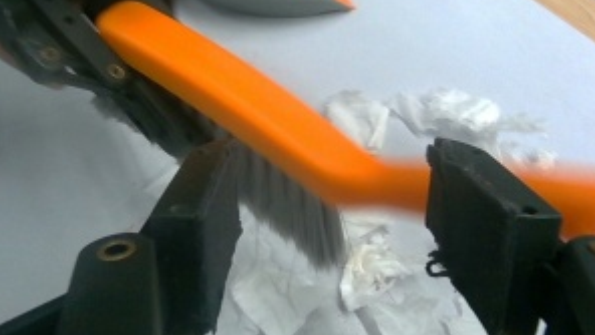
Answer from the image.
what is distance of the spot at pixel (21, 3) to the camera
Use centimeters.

14.6

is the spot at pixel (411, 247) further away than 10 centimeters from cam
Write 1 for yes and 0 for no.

1

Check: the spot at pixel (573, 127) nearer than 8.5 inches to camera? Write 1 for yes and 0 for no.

0

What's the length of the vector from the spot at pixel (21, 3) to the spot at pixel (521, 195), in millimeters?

163

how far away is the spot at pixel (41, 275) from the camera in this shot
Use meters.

0.239

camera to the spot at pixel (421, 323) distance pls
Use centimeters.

23.1

